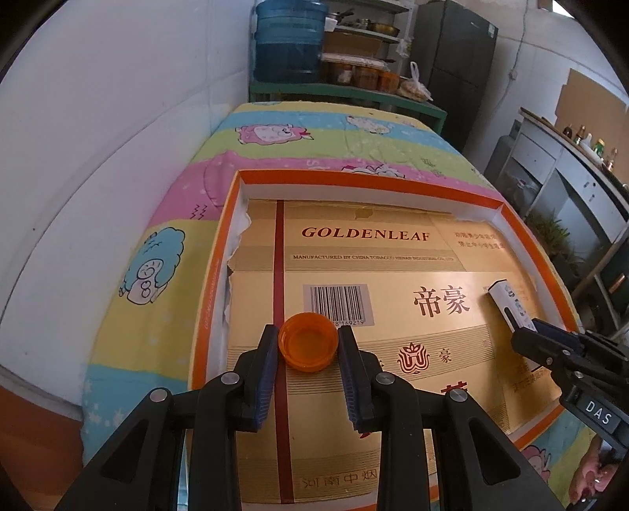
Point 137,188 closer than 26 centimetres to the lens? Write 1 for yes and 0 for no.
1
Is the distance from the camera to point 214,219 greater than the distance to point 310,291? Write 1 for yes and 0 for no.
1
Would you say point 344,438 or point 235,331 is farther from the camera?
Point 235,331
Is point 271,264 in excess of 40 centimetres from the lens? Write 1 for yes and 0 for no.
0
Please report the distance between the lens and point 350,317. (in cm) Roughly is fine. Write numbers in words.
Fourteen centimetres
